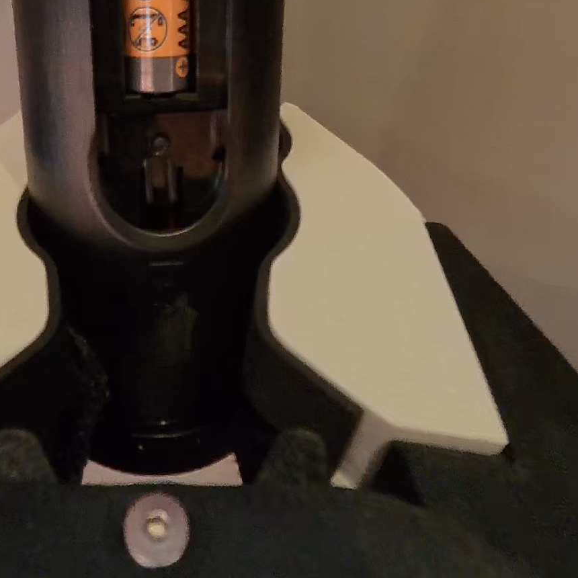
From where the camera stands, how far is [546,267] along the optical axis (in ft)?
0.73

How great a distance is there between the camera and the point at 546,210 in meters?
0.21

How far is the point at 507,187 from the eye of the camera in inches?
8.05

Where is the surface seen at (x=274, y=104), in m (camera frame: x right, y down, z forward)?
(-0.002, -0.030, 0.086)

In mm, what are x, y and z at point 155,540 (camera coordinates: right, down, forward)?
(-14, 23, 58)

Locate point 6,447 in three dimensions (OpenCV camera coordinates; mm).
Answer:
(-31, 17, 59)

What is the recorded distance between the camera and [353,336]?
79mm

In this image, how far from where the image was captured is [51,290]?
7.4cm

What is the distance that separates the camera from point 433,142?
0.19 m

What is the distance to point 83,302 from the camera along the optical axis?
0.291 feet

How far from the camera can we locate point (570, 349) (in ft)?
0.79

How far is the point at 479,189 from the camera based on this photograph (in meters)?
0.20
